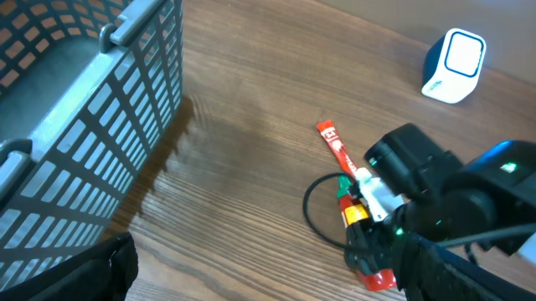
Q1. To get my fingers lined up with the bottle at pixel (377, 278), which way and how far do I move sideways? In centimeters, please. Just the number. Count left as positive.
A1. -14.8

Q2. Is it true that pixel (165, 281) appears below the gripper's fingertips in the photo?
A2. yes

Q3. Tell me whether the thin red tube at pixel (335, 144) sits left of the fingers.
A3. no

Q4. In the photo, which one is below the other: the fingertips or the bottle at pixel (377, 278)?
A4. the bottle at pixel (377, 278)

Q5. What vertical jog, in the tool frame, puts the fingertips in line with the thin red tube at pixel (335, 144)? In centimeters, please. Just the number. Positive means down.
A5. 13.3

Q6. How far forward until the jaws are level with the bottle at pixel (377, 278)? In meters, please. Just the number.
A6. 0.184

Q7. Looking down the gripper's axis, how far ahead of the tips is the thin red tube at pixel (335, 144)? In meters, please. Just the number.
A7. 0.375

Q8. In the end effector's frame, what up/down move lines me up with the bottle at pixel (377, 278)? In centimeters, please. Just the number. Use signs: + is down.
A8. 24.7

